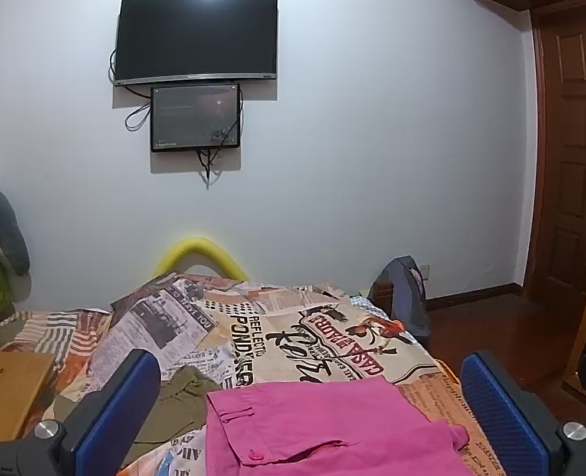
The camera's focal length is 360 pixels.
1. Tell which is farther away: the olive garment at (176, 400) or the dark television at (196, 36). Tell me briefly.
The dark television.
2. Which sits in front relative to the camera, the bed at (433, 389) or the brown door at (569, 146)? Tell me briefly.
The bed, it seems.
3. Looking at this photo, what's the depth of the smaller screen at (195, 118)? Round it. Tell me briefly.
Depth: 1.48 metres.
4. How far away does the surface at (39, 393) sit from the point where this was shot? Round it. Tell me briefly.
Roughly 0.62 metres.
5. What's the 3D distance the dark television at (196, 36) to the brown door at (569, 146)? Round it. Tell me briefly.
Roughly 2.18 metres in a straight line.
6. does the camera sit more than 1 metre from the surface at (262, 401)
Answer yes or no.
No
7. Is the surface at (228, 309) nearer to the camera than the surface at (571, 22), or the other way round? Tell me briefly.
The nearer one is the surface at (228, 309).
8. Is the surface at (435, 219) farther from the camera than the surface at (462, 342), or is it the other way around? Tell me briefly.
That's the surface at (435, 219).
